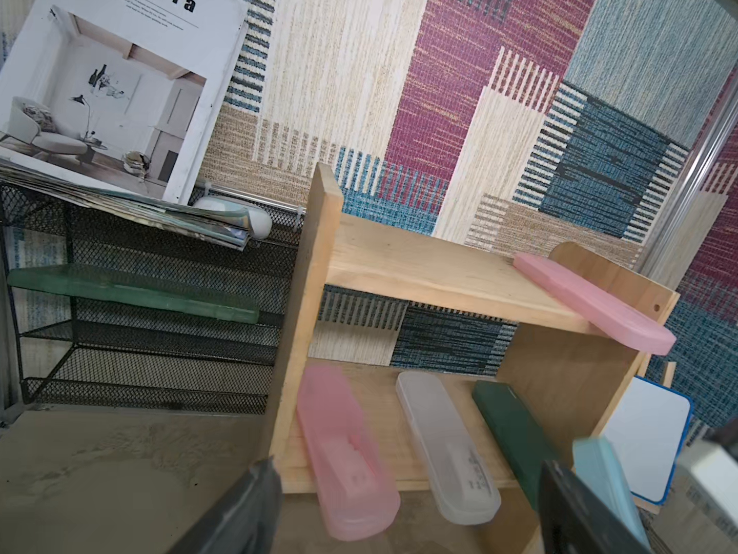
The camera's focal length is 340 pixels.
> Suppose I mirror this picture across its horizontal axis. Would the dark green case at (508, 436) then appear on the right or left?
right
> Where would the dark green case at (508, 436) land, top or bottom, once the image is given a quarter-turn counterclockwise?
top
